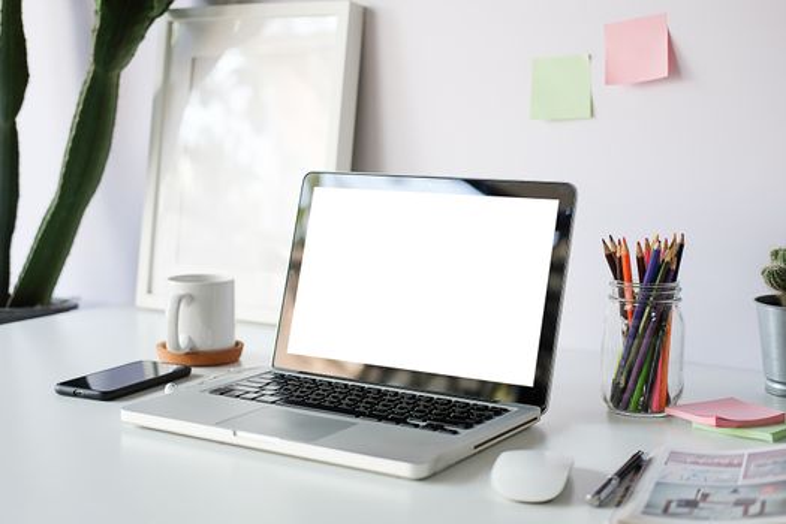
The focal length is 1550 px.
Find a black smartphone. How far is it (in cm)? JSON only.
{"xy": [122, 381], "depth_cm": 142.5}
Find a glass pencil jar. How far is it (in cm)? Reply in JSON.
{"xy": [643, 348], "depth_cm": 137.3}
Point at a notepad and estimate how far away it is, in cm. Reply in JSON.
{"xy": [726, 413], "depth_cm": 134.6}
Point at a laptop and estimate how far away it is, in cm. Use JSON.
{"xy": [400, 325], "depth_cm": 143.4}
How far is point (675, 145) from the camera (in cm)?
159.0
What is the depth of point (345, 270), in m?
1.48
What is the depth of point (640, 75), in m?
1.59
